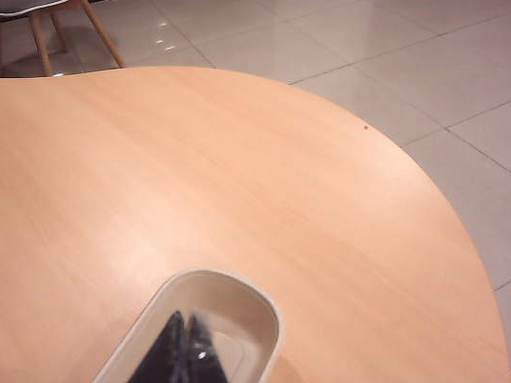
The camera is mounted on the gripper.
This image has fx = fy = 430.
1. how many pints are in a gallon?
8 pints
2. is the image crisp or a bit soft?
a bit soft and grainy
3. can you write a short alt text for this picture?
an open beige tray sits on a curved wooden table above a tiled floor.
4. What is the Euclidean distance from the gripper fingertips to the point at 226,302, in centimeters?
32
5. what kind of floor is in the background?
shiny, light tiles
